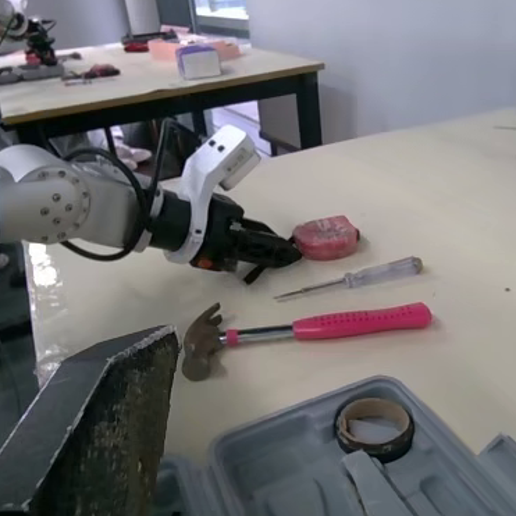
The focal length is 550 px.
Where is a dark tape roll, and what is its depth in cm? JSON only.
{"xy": [363, 408], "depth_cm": 31.5}
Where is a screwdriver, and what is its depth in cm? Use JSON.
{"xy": [406, 267], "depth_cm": 45.9}
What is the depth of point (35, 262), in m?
0.547
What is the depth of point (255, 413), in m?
0.338
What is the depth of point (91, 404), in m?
0.065
